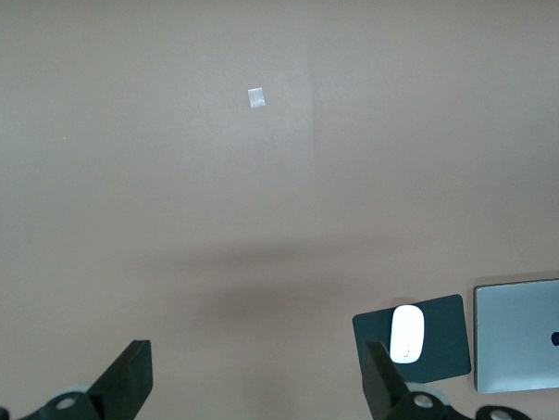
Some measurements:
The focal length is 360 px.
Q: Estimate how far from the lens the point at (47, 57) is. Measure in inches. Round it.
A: 23 inches.
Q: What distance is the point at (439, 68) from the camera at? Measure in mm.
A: 596 millimetres.
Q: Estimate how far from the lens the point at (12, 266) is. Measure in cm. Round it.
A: 63 centimetres.
